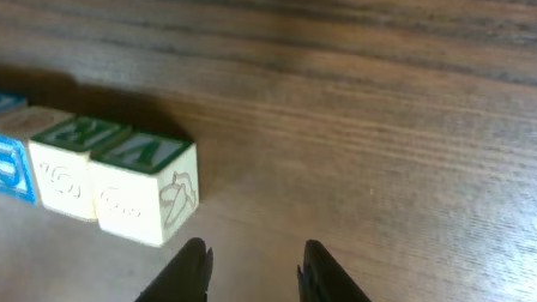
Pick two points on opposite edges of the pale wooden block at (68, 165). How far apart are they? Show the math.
Actual size ≈ 4.0 cm
Edge pixels: (52, 208), (87, 117)
Size in pixels = sqrt((87 - 52)^2 + (208 - 117)^2) = 97 px
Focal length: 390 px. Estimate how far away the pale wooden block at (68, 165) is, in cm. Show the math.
Distance = focal length * actual size / size in pixels = 390 * 4.0 / 97 = 16.1 cm
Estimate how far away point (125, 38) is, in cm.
15.4
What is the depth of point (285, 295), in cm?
16.7
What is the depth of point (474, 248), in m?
0.128
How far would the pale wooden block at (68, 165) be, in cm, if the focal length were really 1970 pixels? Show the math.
Distance = focal length * actual size / size in pixels = 1970 * 4.0 / 97 = 81.2 cm
